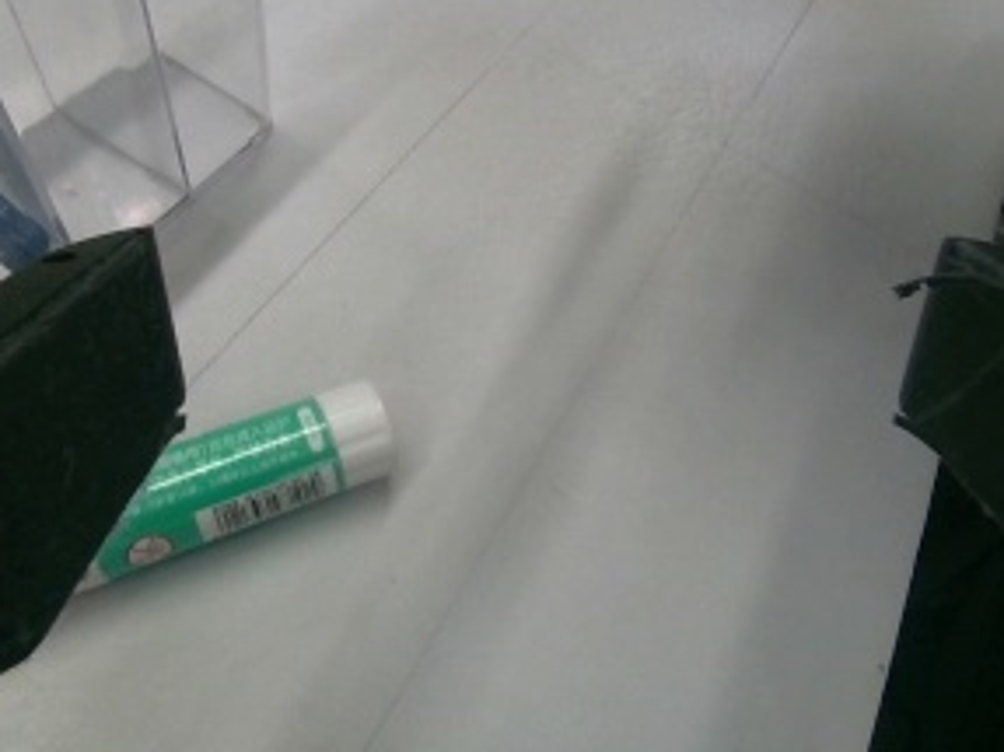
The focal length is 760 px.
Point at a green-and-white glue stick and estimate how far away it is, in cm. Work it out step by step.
Pixel: (253, 480)
Edges: (206, 434), (243, 529)
Size in pixels = √((243 - 206)² + (529 - 434)²) = 102 px
Actual size ≈ 2.4 cm
Distance from the camera = focal length · actual size / size in pixels = 760 · 2.4 / 102 = 17.9 cm
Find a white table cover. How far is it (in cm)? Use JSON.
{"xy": [655, 264], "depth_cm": 25.7}
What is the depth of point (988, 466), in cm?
7.8
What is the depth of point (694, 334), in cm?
24.6
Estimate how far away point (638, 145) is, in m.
0.284
